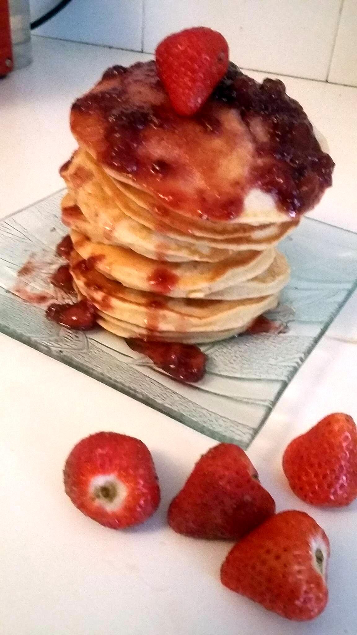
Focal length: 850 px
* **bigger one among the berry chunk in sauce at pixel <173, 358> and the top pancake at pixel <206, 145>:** the top pancake
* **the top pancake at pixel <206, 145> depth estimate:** 351 mm
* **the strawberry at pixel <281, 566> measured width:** 34 mm
